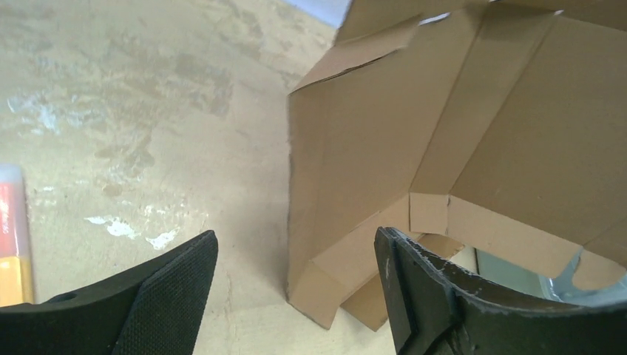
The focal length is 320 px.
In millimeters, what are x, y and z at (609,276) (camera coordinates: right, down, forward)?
(380, 125, 410)

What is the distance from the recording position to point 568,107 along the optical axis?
0.32 m

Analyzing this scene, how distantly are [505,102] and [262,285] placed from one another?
32.2 centimetres

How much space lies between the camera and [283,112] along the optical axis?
455mm

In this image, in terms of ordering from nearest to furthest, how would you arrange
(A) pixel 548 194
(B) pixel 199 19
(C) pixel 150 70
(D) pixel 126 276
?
(D) pixel 126 276
(C) pixel 150 70
(A) pixel 548 194
(B) pixel 199 19

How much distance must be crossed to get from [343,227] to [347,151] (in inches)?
5.50

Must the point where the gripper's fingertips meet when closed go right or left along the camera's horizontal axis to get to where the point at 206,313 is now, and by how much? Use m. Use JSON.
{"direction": "left", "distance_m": 0.093}

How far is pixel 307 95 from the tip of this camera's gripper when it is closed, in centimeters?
6.8

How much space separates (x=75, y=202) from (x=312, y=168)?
0.21m

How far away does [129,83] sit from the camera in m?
0.33

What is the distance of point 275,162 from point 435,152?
204 mm

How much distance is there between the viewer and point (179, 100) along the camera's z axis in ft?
1.19

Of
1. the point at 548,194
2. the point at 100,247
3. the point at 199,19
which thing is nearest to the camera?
the point at 100,247

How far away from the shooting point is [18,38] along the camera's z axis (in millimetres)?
288

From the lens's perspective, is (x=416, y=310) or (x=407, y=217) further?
(x=407, y=217)

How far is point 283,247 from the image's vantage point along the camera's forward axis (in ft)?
1.19

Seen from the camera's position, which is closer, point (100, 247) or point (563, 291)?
point (100, 247)

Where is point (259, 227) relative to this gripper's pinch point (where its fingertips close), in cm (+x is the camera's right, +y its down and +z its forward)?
(-5.8, 2.8, 20.7)

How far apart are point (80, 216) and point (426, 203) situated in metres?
0.40

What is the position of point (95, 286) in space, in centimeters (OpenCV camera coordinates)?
(-5.8, 2.8, 8.2)

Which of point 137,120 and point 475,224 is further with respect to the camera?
point 475,224

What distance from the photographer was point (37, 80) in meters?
0.28

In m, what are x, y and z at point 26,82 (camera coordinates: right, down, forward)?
(-0.257, -0.086, 0.277)

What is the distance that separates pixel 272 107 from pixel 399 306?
0.37m

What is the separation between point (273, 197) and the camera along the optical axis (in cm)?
38.4

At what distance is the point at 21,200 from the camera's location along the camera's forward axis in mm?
235

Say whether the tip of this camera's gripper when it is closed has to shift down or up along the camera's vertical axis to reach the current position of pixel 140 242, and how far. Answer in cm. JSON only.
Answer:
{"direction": "down", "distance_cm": 3.0}
